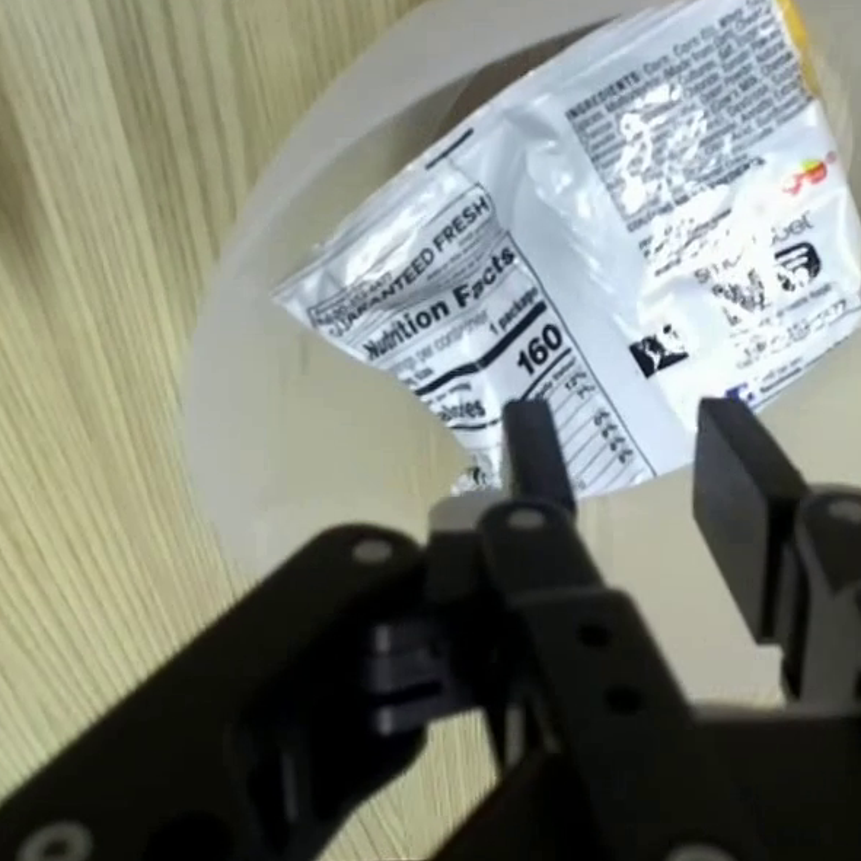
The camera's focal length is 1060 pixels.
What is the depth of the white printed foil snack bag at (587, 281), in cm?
21.4
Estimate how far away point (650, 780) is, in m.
0.077
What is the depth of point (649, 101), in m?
0.208
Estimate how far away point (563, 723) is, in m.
0.084
